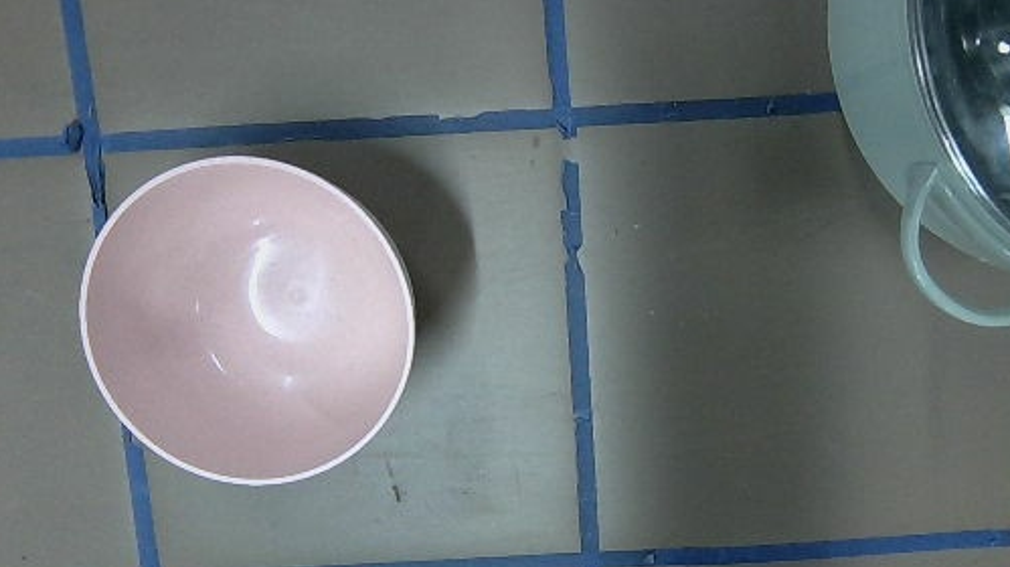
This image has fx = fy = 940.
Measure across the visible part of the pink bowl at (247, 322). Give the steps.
Real size ≈ 14.8 cm
Edges: (127, 200), (367, 441)
Size in pixels = √((367 - 127)² + (441 - 200)²) = 340 px
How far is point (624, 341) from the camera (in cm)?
48.9
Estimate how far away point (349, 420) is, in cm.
44.7
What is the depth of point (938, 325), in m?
0.49
